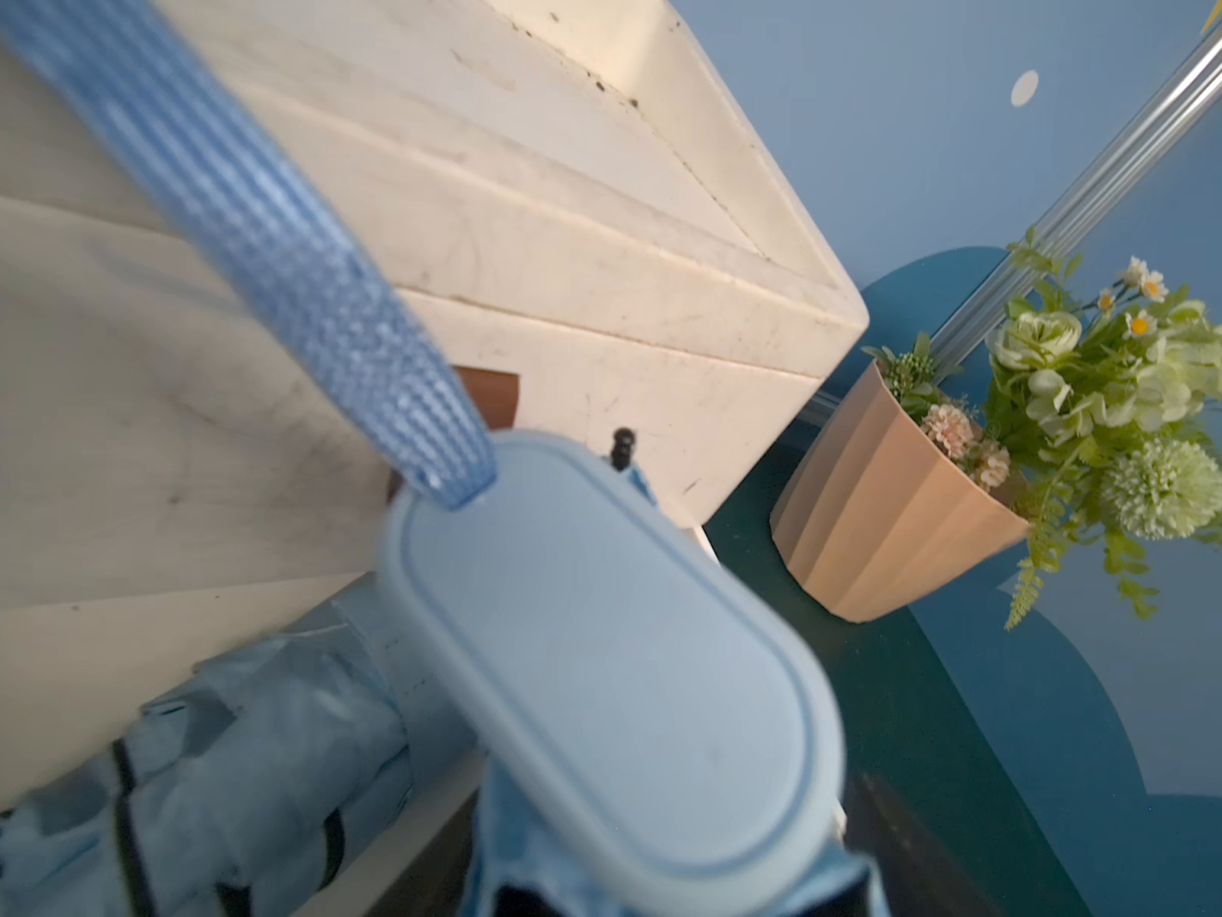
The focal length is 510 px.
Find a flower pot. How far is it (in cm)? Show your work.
Pixel: (884, 523)
Edge pixels: (805, 590), (944, 454)
Apparent span = √((944 - 805)² + (590 - 454)²) = 194 px
Physical span ≈ 16.1 cm
Distance from the camera = focal length · physical span / apparent span = 510 · 16.1 / 194 = 42.3 cm
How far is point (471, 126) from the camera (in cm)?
7.8
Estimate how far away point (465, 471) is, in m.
0.076
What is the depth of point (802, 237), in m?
0.177
